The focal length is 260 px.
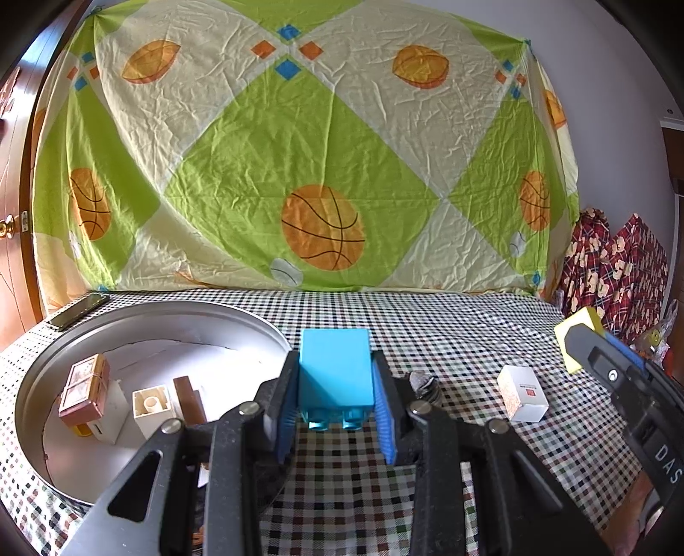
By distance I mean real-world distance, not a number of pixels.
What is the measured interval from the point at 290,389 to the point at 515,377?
26.6 centimetres

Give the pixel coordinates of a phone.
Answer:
[77,310]

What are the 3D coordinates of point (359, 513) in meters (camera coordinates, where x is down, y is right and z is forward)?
(0.146, 0.016, 0.126)

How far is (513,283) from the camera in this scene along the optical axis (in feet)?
1.811

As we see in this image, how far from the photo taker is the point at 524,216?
50.5 cm

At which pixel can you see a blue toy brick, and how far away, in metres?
(334, 367), 0.108 metres

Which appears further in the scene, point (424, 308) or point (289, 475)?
point (424, 308)

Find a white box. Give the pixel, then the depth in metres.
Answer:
[523,394], 0.202 metres

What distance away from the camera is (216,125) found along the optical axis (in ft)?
1.156

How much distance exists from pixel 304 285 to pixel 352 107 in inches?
13.98

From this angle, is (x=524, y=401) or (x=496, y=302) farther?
(x=496, y=302)

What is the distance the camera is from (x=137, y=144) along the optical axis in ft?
1.083

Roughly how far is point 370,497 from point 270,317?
30.7 centimetres

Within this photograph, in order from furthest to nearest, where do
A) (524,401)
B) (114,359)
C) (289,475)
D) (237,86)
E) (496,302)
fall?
(496,302) > (237,86) > (114,359) > (524,401) > (289,475)

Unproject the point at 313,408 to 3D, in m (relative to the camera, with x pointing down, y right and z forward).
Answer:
(0.047, -0.009, 0.100)

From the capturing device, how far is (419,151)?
0.429 meters

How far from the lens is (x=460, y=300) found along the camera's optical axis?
0.509 meters

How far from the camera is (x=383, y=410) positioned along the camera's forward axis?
85 millimetres

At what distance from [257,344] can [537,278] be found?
0.690m

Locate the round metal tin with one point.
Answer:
(39, 367)

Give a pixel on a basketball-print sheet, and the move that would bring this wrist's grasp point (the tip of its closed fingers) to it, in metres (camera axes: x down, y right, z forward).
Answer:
[320, 171], offset (-0.243, -0.023, 0.286)

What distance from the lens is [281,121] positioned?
0.374m
